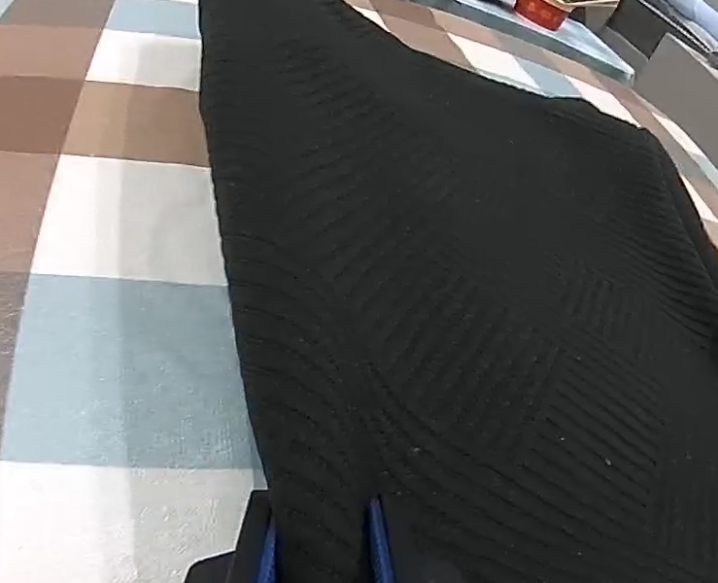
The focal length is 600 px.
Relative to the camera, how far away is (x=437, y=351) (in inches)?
6.67

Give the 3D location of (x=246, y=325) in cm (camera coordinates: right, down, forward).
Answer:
(-2.7, 0.8, 14.2)

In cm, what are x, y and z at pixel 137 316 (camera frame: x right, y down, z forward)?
(-7.1, 0.7, 18.3)

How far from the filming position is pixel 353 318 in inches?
6.28

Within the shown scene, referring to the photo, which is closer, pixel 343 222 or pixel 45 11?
pixel 343 222

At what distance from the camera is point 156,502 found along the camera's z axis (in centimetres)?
14.3

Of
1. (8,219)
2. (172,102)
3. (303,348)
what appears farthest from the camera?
(172,102)

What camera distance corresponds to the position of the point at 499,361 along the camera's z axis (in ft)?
0.583

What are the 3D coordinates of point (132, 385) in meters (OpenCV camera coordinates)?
(-0.066, 0.027, 0.165)

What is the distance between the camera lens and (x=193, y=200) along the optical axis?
0.756 ft

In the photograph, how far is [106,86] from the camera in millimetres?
271

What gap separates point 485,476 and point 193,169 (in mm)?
171

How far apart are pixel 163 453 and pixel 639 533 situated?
0.141 m

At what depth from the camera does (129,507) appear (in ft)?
0.457

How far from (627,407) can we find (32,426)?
18.8cm

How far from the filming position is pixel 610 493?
0.161 metres

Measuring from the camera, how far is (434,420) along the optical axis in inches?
6.07

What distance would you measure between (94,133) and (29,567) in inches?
7.41

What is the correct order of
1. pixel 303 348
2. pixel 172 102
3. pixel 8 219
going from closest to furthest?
pixel 303 348, pixel 8 219, pixel 172 102

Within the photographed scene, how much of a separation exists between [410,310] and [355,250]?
0.024 meters

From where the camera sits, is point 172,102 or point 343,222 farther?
point 172,102

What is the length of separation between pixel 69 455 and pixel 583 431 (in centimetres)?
15.0

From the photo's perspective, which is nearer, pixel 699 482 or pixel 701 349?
pixel 699 482
